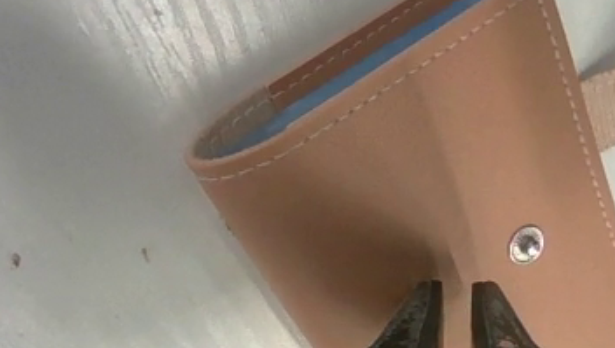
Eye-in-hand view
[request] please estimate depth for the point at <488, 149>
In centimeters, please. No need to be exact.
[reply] about 14 cm
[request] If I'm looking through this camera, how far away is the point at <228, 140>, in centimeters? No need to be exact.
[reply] about 14 cm
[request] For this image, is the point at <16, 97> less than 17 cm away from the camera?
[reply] yes
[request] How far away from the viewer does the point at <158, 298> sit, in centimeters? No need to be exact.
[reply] about 15 cm
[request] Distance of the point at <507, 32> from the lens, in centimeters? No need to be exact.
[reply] about 14 cm
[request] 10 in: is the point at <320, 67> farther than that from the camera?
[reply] no
